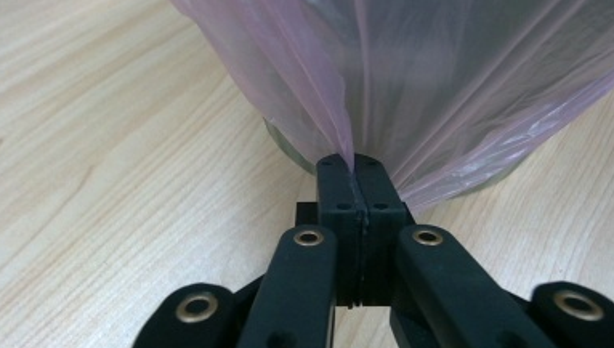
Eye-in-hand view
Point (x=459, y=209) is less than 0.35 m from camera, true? Yes
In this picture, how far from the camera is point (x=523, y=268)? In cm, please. 14.1 cm
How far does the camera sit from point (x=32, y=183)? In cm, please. 18.2 cm
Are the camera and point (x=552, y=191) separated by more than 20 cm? No
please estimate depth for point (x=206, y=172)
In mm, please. 179 mm
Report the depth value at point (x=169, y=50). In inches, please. 9.5 in
